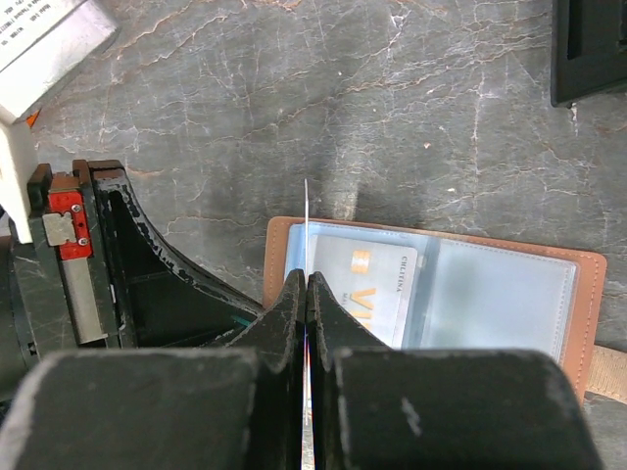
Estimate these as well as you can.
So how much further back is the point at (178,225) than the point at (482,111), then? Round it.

0.06 meters.

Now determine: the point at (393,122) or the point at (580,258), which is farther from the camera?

The point at (393,122).

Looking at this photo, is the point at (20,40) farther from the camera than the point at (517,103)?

No.

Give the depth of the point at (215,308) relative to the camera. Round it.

0.17 meters.

